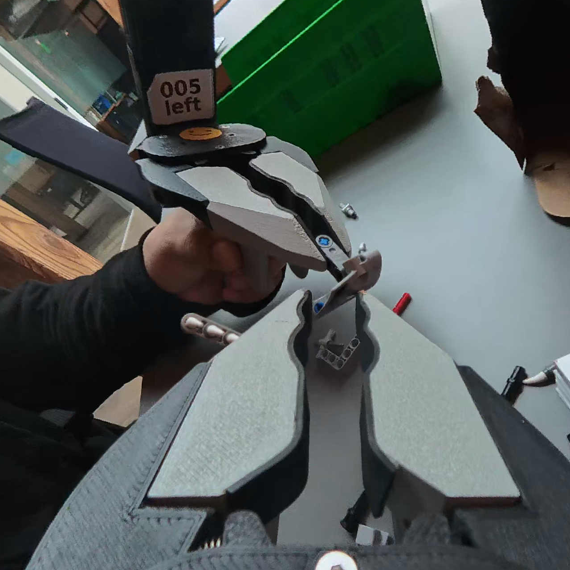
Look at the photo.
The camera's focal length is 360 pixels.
real distance the surface at column 556, row 250 to the surface at column 425, row 476: 17 cm
estimated depth of the surface at column 73, row 255: 104 cm
camera distance the surface at column 556, row 250 minus the surface at column 425, row 476: 11 cm
